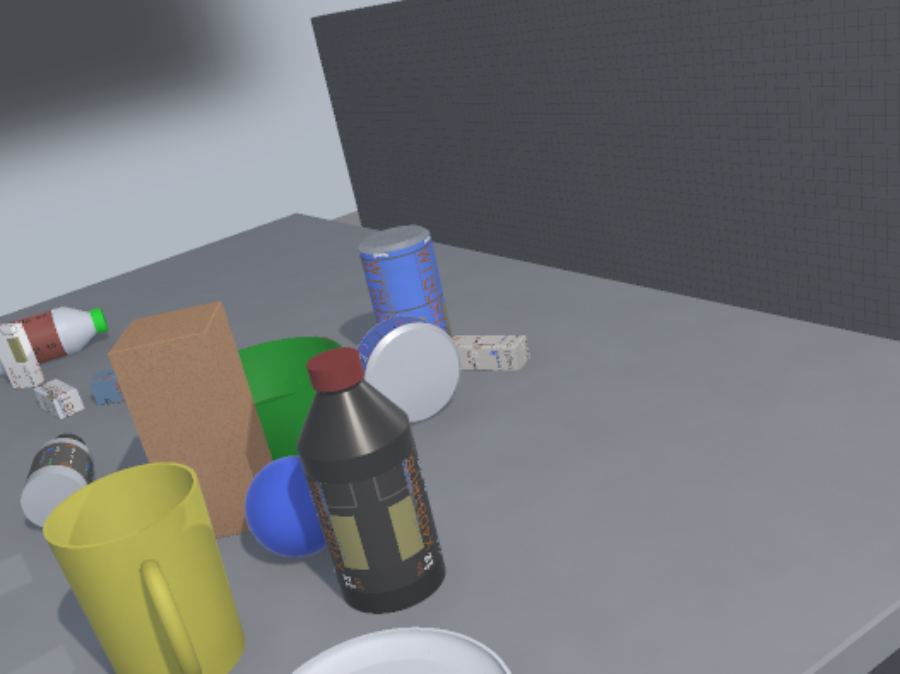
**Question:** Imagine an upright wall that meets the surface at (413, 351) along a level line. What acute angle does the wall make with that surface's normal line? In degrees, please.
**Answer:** 90

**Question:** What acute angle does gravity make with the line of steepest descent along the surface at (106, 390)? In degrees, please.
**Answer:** 0

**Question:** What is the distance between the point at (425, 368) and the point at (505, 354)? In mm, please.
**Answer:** 98

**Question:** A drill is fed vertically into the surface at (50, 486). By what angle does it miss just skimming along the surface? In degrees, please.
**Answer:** 0

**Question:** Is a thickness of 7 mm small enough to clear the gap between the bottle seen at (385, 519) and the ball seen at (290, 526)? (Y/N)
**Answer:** Y.

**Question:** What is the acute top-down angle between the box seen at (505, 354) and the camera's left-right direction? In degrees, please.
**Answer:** 27

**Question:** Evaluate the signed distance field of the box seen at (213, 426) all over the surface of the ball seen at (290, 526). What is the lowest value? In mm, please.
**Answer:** 15

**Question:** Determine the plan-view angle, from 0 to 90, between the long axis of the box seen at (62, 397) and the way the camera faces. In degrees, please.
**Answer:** 38

